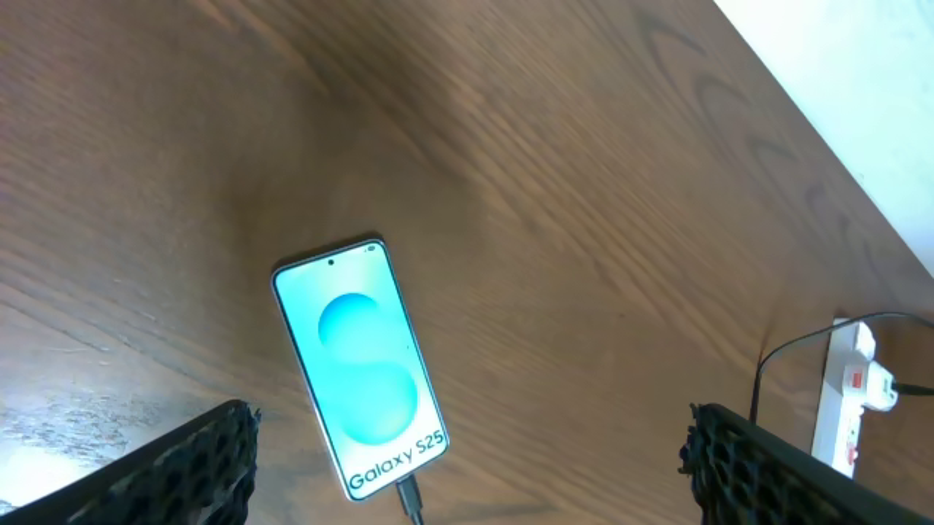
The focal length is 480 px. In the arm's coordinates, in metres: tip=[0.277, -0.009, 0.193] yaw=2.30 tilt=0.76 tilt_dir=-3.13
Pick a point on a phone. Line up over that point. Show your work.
Phone: at (336, 289)
Spot straight below the gripper: (279, 349)
Gap right in the picture ≈ 0.028 m
Gap up in the picture ≈ 0.035 m
Picture right, in the arm's axes = (cos(yaw), sin(yaw)) = (cos(2.30), sin(2.30)) = (-0.666, 0.746)
Picture up, in the arm's axes = (-sin(yaw), cos(yaw)) = (-0.746, -0.666)
Move = gap right · picture right + gap up · picture up = 0.028 · (-0.666, 0.746) + 0.035 · (-0.746, -0.666) = (-0.045, -0.002) m
Target = tip + move = (0.277, -0.009) + (-0.045, -0.002) = (0.232, -0.011) m
Length of the move = √((-0.045)² + (-0.002)²) = 0.045 m
Lined up before moving (within 0.02 m)? 0.045 ≥ 0.02, so no
